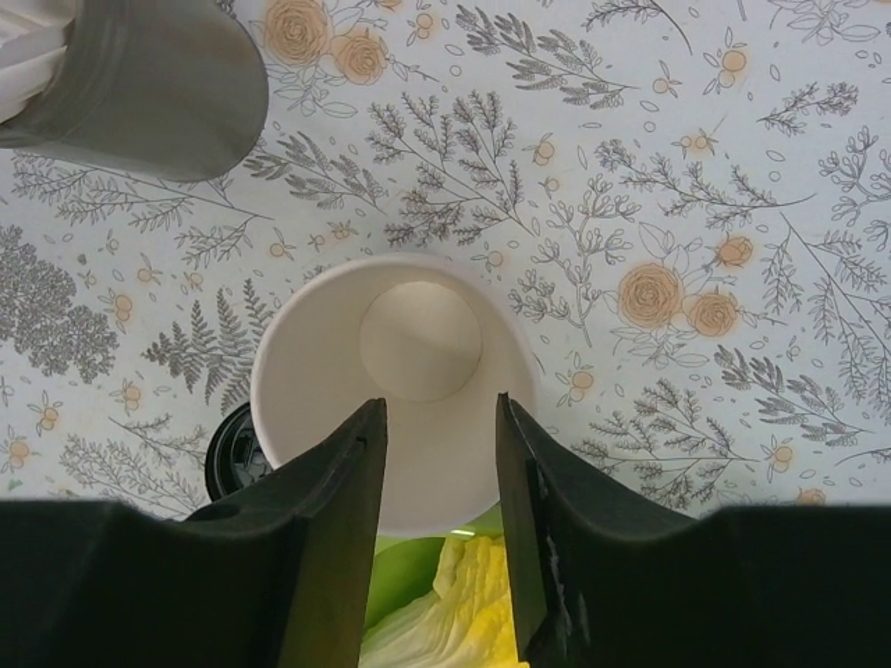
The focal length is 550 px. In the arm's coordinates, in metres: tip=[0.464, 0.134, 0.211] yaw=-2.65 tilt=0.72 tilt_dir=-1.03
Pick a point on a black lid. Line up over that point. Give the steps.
Black lid: pixel (237, 462)
Going straight down, the gripper lands at: (455, 342)
Offset right in the image: about -0.136 m
Offset up in the image: about -0.085 m
Image right, in the arm's axes = (cos(yaw), sin(yaw)) = (cos(-2.65), sin(-2.65)) = (-0.882, -0.472)
Image up, in the arm's axes = (-sin(yaw), cos(yaw)) = (0.472, -0.882)
Move = offset right * image right + offset up * image up = -0.136 * (-0.882, -0.472) + (-0.085) * (0.472, -0.882) = (0.080, 0.139) m
Target = tip + move = (0.464, 0.134) + (0.080, 0.139) = (0.544, 0.273) m
Distance to move = sqrt(0.080^2 + 0.139^2) = 0.160 m
Already lined up (within 0.02 m)? 0.160 >= 0.02, so no
